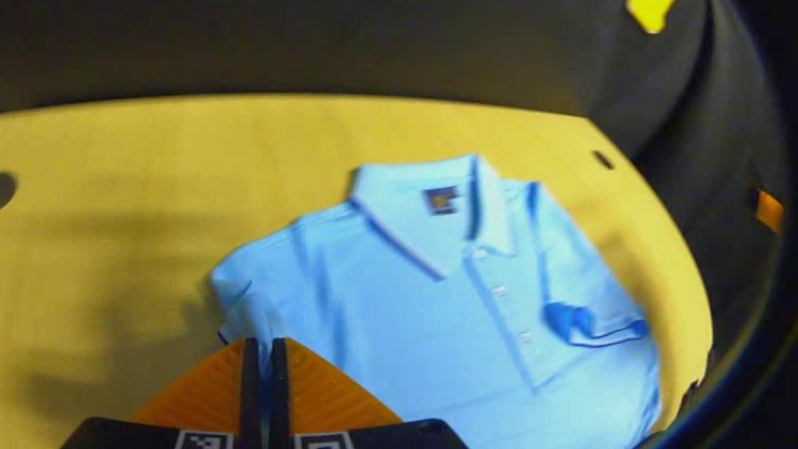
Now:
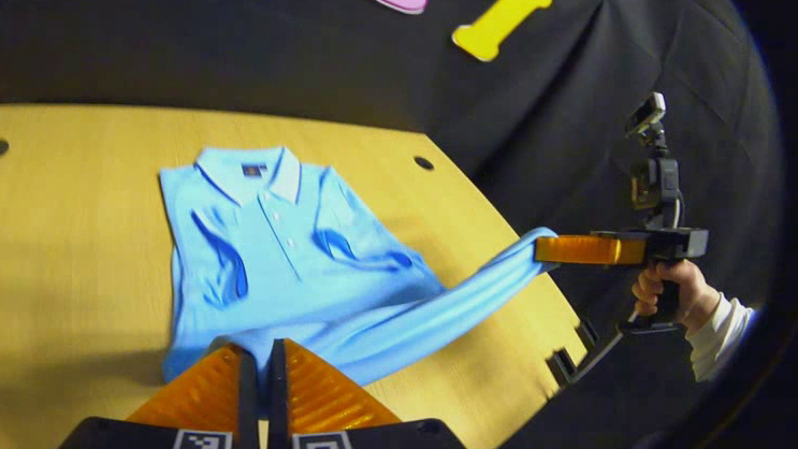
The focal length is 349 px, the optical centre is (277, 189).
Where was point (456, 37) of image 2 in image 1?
[631, 3]
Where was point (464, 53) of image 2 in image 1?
[636, 23]
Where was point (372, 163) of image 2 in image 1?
[564, 168]
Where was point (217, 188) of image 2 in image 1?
[396, 246]
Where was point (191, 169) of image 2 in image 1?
[346, 210]
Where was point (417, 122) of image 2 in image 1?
[579, 104]
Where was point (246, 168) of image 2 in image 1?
[430, 197]
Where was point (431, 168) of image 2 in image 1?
[611, 166]
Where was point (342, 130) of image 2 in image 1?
[515, 117]
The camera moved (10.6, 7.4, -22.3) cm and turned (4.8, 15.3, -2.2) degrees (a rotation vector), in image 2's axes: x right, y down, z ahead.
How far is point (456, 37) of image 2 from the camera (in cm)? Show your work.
In image 1: (631, 3)
Lens distortion: too large to triangulate
Depth by eye ≈ 57.8 cm
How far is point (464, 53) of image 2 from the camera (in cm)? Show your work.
In image 1: (636, 23)
Lens distortion: too large to triangulate
Depth by eye ≈ 62.5 cm
